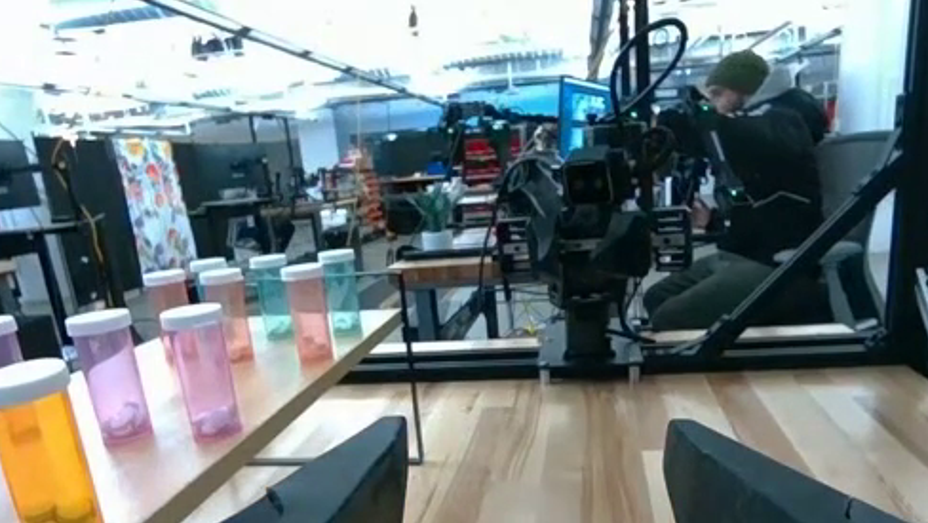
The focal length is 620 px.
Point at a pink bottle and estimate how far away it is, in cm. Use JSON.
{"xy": [97, 329], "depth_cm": 27.2}
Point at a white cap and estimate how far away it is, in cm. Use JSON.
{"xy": [21, 383], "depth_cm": 19.0}
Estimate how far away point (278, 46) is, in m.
4.570
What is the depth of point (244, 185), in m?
5.067
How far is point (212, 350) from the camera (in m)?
0.272
